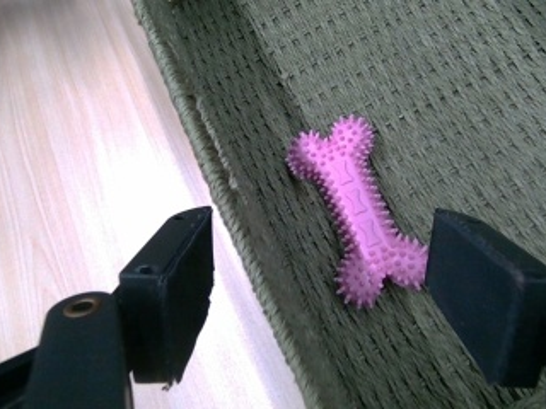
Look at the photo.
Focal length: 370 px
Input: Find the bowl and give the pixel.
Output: bowl not visible
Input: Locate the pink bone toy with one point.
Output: (357, 210)
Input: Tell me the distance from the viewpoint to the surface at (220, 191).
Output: 5.7 inches
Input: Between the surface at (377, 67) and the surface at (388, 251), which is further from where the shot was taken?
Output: the surface at (377, 67)
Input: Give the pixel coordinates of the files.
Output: not in the image
